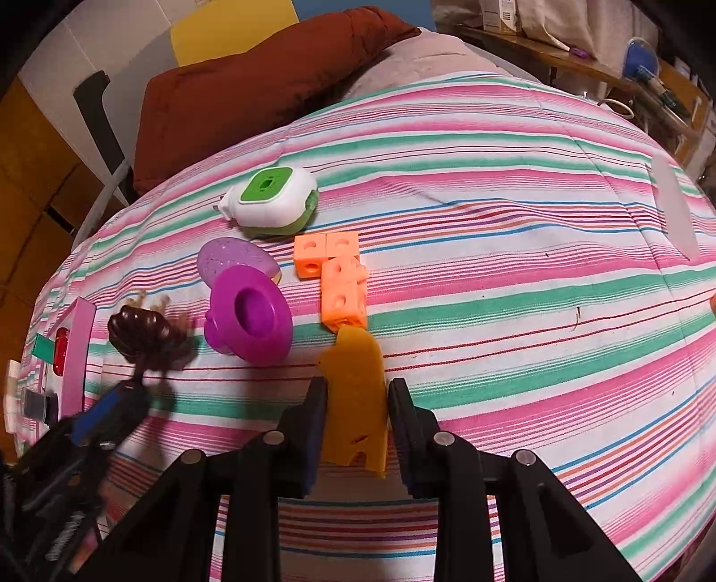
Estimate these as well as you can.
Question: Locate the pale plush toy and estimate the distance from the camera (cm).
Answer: Not in the image

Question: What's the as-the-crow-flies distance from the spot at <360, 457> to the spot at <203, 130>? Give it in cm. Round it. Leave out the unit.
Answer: 49

